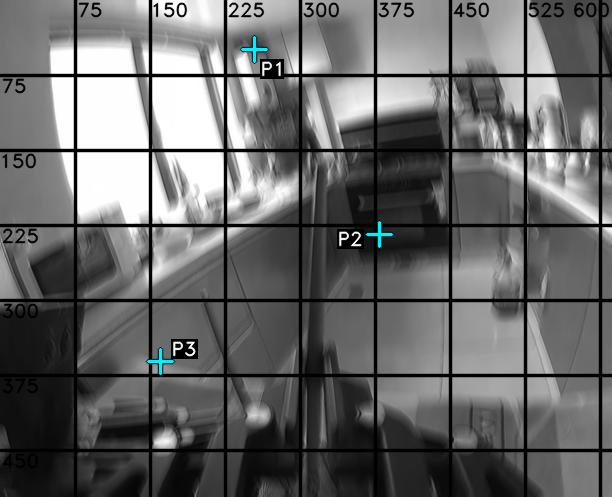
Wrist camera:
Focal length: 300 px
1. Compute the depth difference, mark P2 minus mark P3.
about 1.61 m
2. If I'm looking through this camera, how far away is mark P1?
about 2.44 m
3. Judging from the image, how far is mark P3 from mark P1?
about 2.83 m
